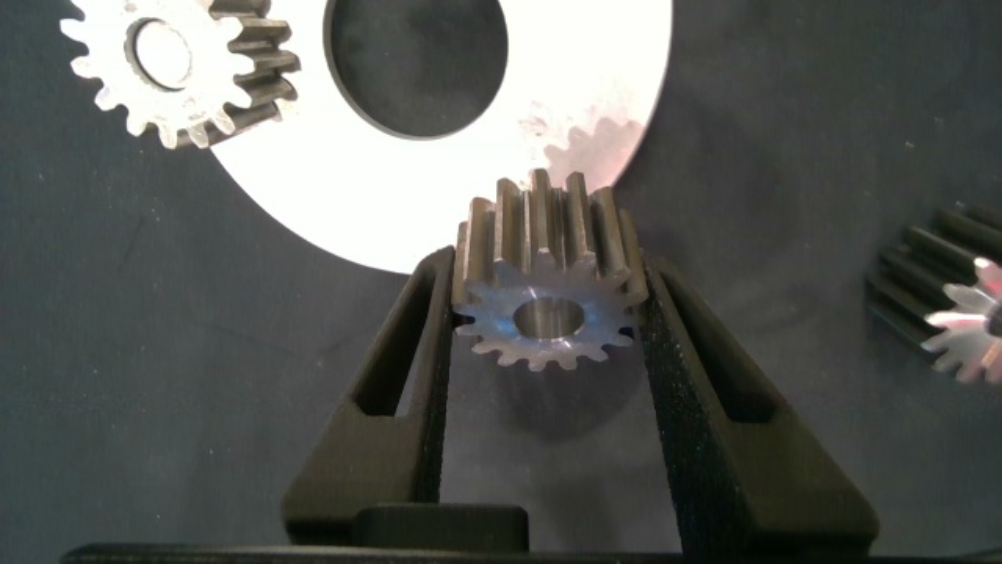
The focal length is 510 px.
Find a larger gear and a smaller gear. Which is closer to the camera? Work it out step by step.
Larger gear: pixel (963, 304), depth ≈ 15.2 cm
Smaller gear: pixel (547, 320), depth ≈ 11.5 cm
Depths: 11.5 < 15.2
Closer to the camera: smaller gear
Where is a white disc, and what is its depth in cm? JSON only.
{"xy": [603, 71], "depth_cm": 14.4}
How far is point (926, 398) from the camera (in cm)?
20.3
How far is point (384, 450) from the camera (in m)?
0.071
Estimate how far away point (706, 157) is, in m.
0.159
